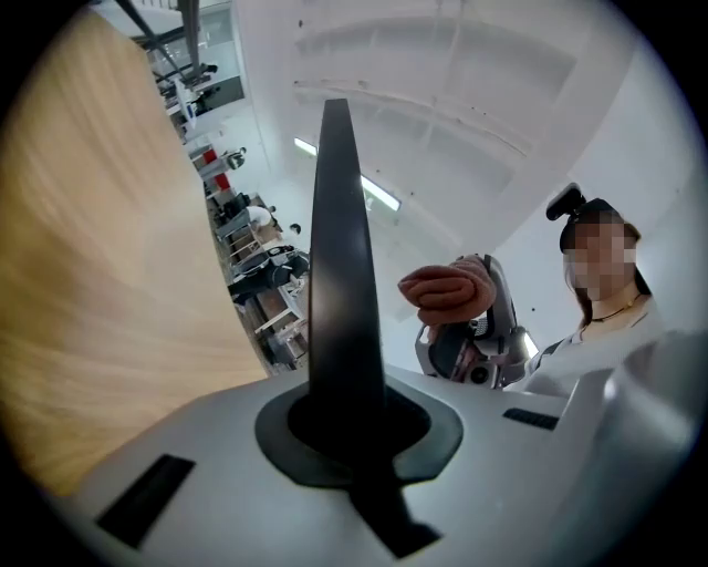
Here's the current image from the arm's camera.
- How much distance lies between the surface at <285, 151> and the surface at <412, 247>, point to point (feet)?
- 17.7ft.
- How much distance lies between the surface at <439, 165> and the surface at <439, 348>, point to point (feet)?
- 9.9ft.
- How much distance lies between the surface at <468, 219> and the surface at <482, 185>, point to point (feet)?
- 2.0ft.
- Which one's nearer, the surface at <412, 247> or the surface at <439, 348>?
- The surface at <439, 348>.
